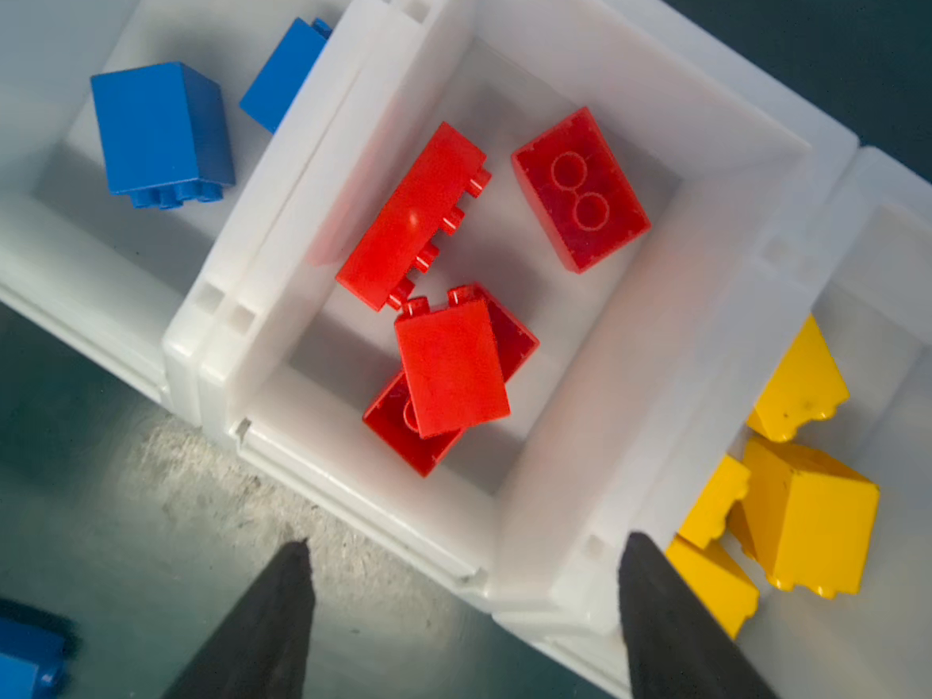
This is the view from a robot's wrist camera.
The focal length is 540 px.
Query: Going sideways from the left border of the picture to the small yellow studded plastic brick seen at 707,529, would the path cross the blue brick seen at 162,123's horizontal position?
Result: Yes.
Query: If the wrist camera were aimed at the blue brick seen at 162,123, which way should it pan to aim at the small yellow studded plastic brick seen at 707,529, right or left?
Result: Right.
